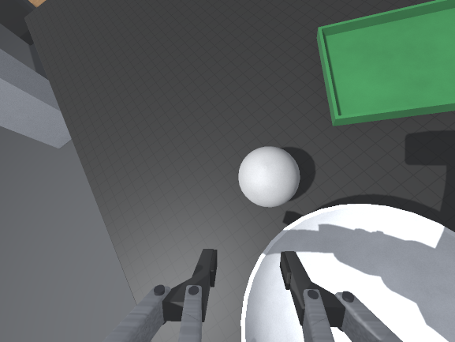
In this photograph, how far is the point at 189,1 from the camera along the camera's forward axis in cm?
34.9

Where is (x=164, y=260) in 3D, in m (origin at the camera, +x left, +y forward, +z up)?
(0.068, 0.232, -0.097)

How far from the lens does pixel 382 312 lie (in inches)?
6.54

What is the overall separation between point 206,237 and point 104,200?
0.486 feet

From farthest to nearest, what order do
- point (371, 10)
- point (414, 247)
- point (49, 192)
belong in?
1. point (49, 192)
2. point (371, 10)
3. point (414, 247)

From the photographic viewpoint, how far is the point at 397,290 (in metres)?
0.167

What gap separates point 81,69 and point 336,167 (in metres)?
0.431

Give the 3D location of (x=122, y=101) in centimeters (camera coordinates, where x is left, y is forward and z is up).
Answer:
(15.7, 32.2, 10.4)

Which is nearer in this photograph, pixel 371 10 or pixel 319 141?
pixel 319 141

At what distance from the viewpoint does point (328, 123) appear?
0.227 metres

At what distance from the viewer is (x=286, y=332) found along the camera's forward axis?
6.86 inches

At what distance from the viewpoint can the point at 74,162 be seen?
1568mm

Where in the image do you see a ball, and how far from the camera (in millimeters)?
(269, 176), 171 millimeters

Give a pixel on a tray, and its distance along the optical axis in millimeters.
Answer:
(406, 61), 220 millimeters

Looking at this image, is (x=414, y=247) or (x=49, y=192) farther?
(x=49, y=192)

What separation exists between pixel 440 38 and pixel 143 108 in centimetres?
36.0

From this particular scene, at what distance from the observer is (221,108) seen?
0.270 meters

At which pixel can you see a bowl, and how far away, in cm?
(382, 272), 17.3 cm

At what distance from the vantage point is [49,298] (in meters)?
1.291

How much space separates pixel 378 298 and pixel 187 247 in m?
0.178
